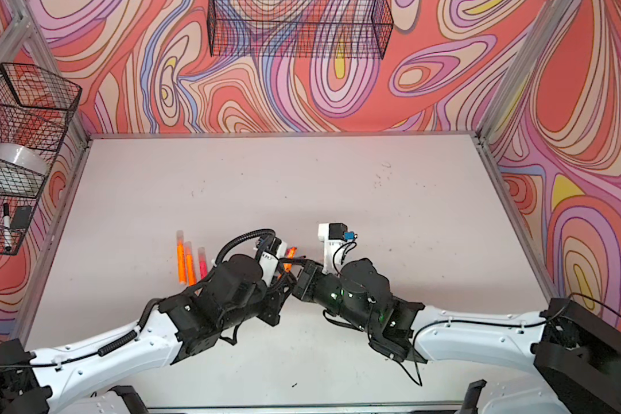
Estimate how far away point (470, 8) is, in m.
0.999
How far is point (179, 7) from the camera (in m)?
0.989
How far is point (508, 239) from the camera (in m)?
1.030
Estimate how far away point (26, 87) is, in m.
0.980
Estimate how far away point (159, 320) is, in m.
0.566
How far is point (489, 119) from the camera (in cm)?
123.8
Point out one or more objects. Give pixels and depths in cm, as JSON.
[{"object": "white tape roll", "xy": [19, 159], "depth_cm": 74.3}]
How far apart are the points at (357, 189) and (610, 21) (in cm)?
62.3
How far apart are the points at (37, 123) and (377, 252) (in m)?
0.778
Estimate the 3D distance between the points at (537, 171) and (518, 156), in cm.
10.4
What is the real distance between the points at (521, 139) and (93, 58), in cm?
114.7
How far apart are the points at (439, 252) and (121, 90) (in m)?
0.924
